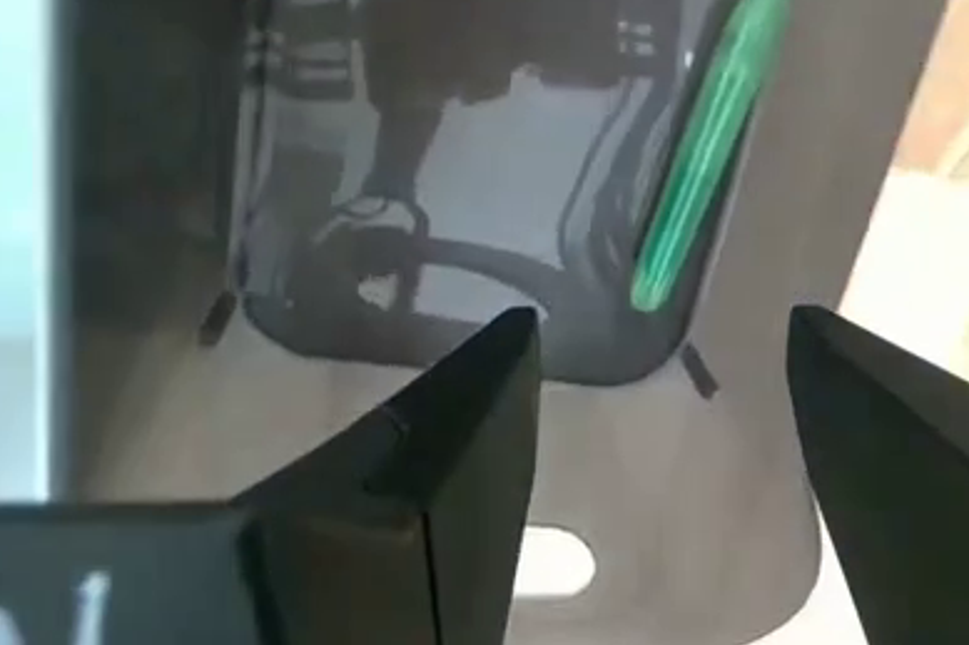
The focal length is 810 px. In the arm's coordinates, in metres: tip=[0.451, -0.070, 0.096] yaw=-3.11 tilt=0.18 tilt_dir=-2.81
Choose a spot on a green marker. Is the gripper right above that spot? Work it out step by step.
Green marker: at (701, 133)
Where the gripper would land: (569, 171)
Gap right in the image ≈ 0.031 m
Gap up in the image ≈ 0.010 m
Image right, in the arm's axes = (cos(yaw), sin(yaw)) = (cos(-3.11), sin(-3.11)) = (-1.000, -0.032)
Image up, in the arm's axes = (-sin(yaw), cos(yaw)) = (0.032, -1.000)
Move = gap right · image right + gap up · image up = 0.031 · (-1.000, -0.032) + 0.010 · (0.032, -1.000) = (-0.031, -0.011) m
Goal = tip + move = (0.451, -0.070) + (-0.031, -0.011) = (0.420, -0.081) m
Distance to move = √((-0.031)² + (-0.011)²) = 0.033 m
Lined up (within 0.02 m)? 0.033 ≥ 0.02, so no
